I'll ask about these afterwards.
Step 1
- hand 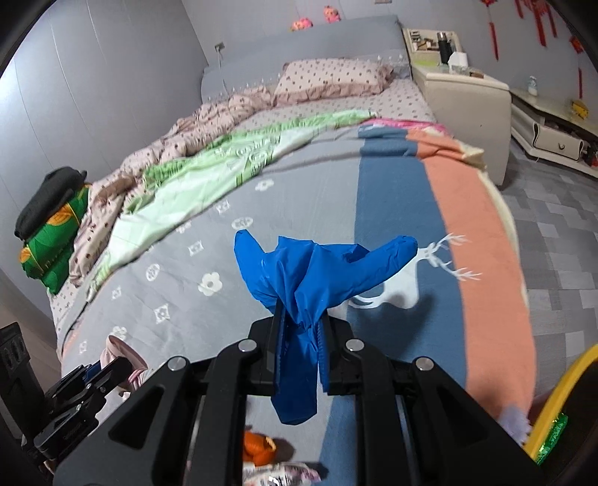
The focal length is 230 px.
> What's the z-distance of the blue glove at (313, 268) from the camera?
The distance from the camera to the blue glove at (313, 268) is 12 centimeters.
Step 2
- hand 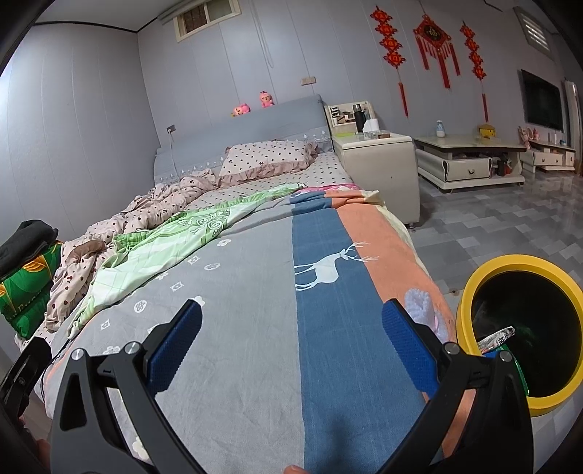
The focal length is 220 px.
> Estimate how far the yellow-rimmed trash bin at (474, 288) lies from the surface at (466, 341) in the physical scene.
Measured point to point, the surface at (466, 341) and the yellow-rimmed trash bin at (474, 288) are 10 centimeters apart.
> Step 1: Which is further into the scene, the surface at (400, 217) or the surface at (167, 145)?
Of the surface at (400, 217) and the surface at (167, 145), the one with the larger depth is the surface at (167, 145).
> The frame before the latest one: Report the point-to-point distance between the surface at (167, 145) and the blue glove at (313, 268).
The real-world distance between the surface at (167, 145) and the blue glove at (313, 268) is approximately 151 centimeters.
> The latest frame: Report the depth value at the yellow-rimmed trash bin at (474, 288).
The scene depth at the yellow-rimmed trash bin at (474, 288) is 23 centimeters.
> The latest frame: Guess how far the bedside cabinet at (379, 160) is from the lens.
From where the picture was taken, the bedside cabinet at (379, 160) is about 118 centimeters away.
